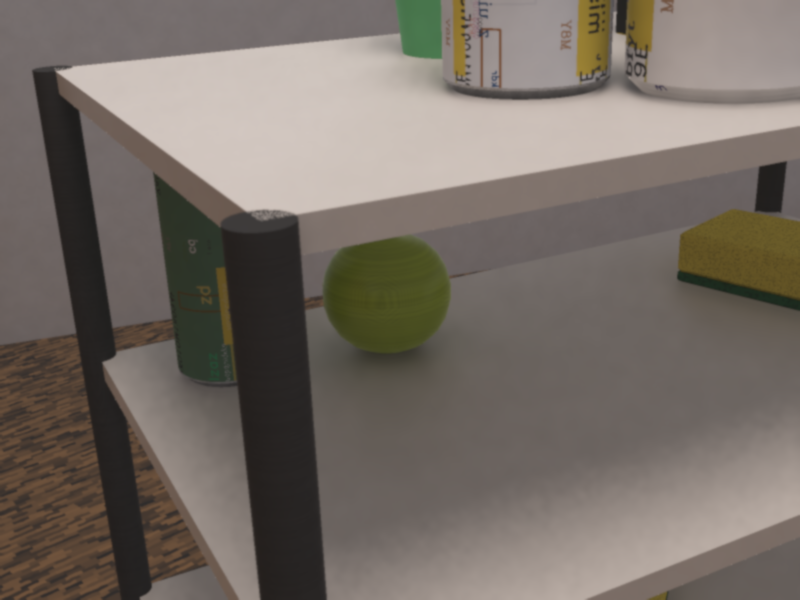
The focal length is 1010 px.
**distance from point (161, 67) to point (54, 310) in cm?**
about 373.0 cm

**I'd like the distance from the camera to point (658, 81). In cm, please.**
about 36.3 cm

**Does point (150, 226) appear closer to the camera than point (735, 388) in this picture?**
no

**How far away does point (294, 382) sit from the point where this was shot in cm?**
about 25.5 cm

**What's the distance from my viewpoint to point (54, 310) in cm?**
about 399.3 cm

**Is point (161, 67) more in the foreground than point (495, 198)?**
no

